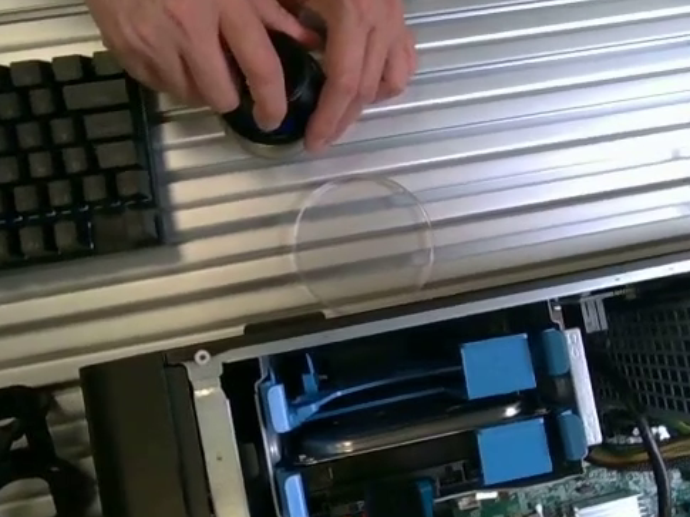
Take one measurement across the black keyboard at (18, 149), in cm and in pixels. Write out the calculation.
Physical span ~ 12.0 cm
Edges: (8, 68), (32, 264)
Apparent span = sqrt((32 - 8)**2 + (264 - 68)**2) = 197 px
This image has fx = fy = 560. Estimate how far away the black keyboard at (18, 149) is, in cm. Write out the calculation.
Depth = focal length * physical span / apparent span = 560 * 12.0 / 197 = 34.1 cm
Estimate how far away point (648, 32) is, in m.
0.406
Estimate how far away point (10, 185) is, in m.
0.326
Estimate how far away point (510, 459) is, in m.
0.206
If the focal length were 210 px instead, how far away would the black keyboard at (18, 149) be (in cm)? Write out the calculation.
Depth = focal length * physical span / apparent span = 210 * 12.0 / 197 = 12.8 cm
